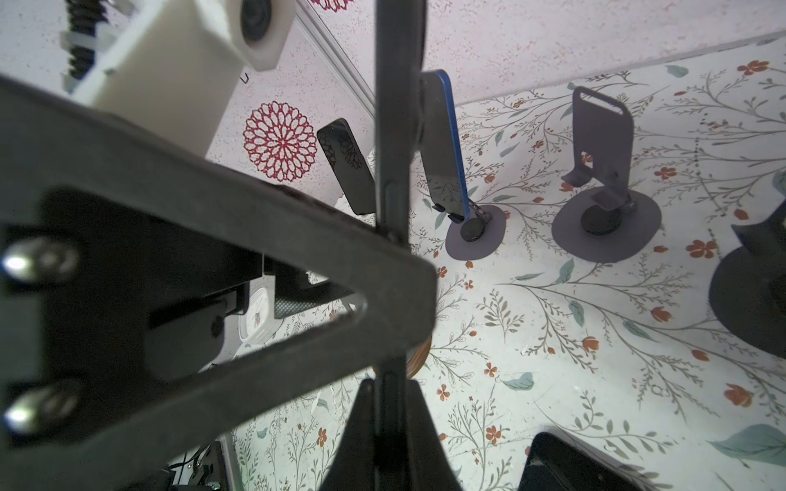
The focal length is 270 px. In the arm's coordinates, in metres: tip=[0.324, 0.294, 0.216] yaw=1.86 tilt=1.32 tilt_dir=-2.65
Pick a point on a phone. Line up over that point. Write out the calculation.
Phone: pixel (334, 135)
Where the gripper would land: (551, 473)
Offset right in the picture ≈ -0.124 m
Offset up in the picture ≈ 0.372 m
Picture right, in the arm's axes = (cos(yaw), sin(yaw)) = (cos(1.86), sin(1.86)) = (-0.285, 0.958)
Picture up, in the arm's axes = (-sin(yaw), cos(yaw)) = (-0.958, -0.285)
Move = offset right × picture right + offset up × picture up = -0.124 × (-0.285, 0.958) + 0.372 × (-0.958, -0.285) = (-0.321, -0.225) m
New position = tip + move = (0.324, 0.294) + (-0.321, -0.225) = (0.003, 0.069) m
Length of the move = √((-0.321)² + (-0.225)²) = 0.392 m
Lined up already (within 0.02 m)? 0.392 ≥ 0.02, so no
